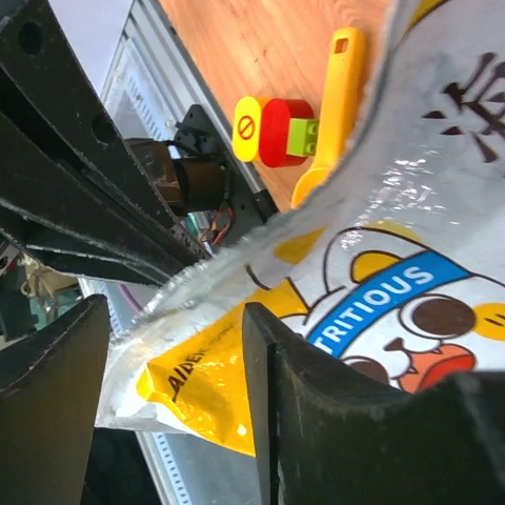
gripper pushed 100 mm where it points... still short of the yellow scoop? Answer yes or no. -> yes
Is the yellow scoop on the gripper's right or left side? -> right
